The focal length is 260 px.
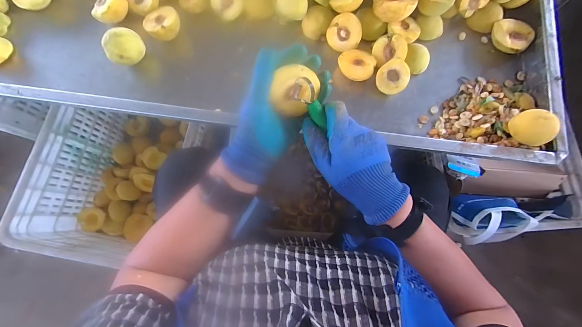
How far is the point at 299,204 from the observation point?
0.61 m

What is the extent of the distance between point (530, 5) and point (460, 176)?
379mm

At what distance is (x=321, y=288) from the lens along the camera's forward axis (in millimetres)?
270

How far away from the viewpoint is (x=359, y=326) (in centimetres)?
23.3

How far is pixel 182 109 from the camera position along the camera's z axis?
0.46 meters

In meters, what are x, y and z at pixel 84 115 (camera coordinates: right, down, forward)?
(-0.580, -0.136, 0.739)

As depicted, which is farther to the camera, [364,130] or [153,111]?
[153,111]

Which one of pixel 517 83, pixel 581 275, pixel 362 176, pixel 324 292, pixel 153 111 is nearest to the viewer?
pixel 324 292

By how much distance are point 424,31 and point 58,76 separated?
29.97 inches

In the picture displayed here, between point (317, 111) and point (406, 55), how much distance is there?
0.30m

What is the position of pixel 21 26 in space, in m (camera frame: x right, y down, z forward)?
(-0.578, -0.294, 0.563)

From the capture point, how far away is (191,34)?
563mm

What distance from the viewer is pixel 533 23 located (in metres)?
0.54

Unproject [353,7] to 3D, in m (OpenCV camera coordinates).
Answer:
(0.119, -0.296, 0.497)

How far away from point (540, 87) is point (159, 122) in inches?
39.59

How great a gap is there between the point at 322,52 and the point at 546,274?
136.5 cm

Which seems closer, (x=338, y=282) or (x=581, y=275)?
(x=338, y=282)

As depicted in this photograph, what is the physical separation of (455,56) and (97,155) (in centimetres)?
99.0

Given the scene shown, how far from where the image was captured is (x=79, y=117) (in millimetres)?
724

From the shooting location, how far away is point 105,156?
0.84m

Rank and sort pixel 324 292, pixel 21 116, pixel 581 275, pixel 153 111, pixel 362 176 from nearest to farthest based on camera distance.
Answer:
pixel 324 292
pixel 362 176
pixel 153 111
pixel 21 116
pixel 581 275

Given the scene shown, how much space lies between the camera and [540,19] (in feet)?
1.73

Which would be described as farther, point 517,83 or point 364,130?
point 517,83
